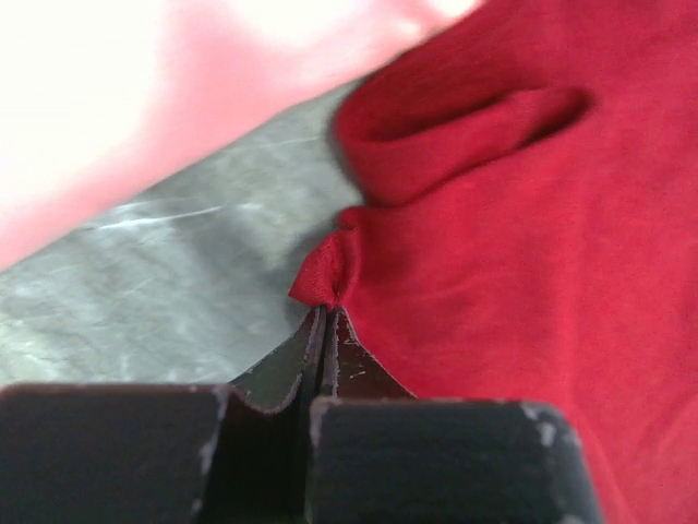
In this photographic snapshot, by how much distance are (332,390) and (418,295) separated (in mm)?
97

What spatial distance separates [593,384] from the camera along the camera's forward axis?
260 millimetres

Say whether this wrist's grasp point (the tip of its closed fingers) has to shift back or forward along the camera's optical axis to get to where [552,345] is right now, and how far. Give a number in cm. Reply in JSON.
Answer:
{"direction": "forward", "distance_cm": 5.2}

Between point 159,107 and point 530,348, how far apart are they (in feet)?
0.590

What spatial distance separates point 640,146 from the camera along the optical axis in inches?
7.76

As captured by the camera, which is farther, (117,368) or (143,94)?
(117,368)

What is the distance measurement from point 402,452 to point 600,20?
0.635 feet

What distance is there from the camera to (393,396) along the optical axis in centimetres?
7.5

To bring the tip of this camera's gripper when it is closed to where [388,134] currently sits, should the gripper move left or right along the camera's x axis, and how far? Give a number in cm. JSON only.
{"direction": "right", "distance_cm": 2.0}

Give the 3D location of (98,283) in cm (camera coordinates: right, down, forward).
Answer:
(-7.9, 0.6, 13.4)

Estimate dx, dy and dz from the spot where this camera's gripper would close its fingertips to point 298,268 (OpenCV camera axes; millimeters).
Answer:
(-12, -16, 9)

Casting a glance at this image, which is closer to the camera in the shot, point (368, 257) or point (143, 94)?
point (143, 94)

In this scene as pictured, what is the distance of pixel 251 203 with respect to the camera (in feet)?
0.465

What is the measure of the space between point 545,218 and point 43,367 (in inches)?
7.62

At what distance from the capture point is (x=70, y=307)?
133mm

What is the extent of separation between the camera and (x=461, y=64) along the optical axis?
0.472 ft

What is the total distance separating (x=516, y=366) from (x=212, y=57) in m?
0.178

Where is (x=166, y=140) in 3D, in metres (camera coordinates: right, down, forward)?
(-0.045, -0.031, 0.104)

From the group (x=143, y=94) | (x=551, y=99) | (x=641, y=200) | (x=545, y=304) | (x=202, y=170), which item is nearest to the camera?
(x=143, y=94)

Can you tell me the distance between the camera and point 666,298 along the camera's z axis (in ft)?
0.845

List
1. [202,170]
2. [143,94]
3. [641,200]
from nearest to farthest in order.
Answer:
[143,94] → [202,170] → [641,200]

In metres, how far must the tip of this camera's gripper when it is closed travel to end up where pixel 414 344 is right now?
0.049

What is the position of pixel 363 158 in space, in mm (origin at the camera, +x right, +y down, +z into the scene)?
(6, -36, 144)

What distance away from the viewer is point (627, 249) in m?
0.223

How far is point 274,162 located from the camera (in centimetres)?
13.9

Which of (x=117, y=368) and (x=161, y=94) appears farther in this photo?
(x=117, y=368)

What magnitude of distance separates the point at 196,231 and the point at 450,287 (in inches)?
3.88
